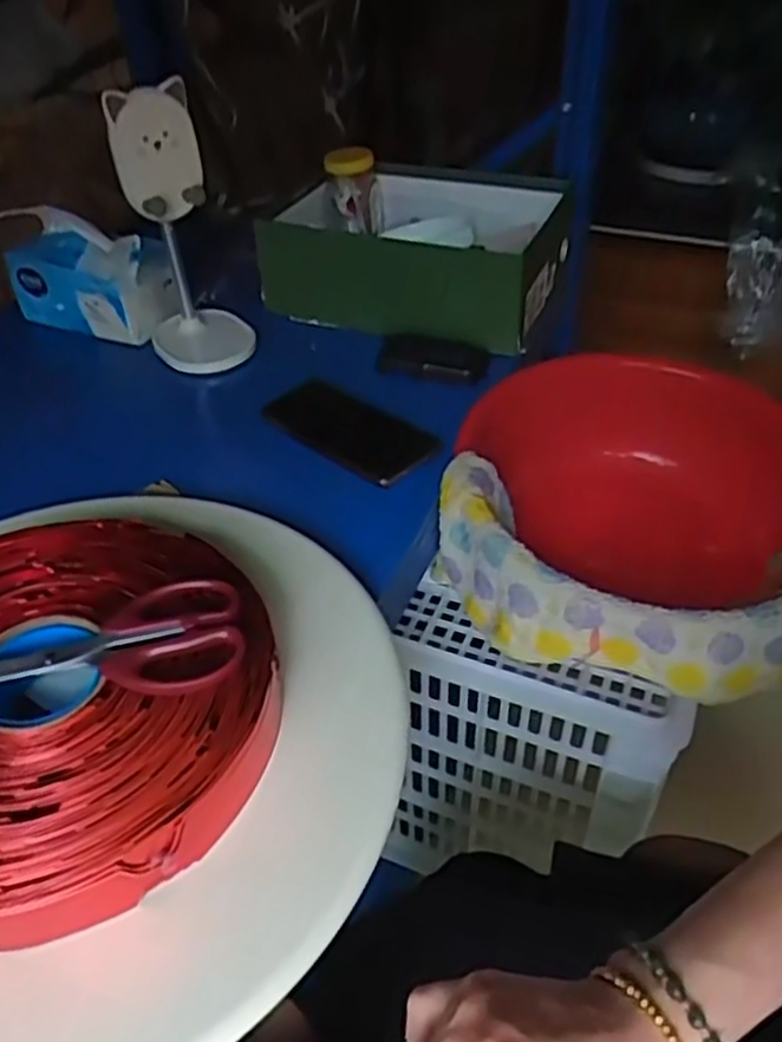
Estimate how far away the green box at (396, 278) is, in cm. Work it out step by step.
Opposite edges: (255, 225), (568, 256)
Actual size ≈ 35.7 cm
Size in the image = sqrt((568 - 255)^2 + (256 - 225)^2) = 315 px
Focal length ≈ 790 px
Distance from the camera = focal length * actual size / size in the image = 790 * 35.7 / 315 = 89.5 cm
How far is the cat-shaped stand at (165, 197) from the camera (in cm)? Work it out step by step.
Opposite edges: (133, 88), (214, 374)
Actual size ≈ 28.9 cm
Size in the image = sqrt((214 - 133)^2 + (374 - 88)^2) = 297 px
Distance from the camera = focal length * actual size / size in the image = 790 * 28.9 / 297 = 76.9 cm
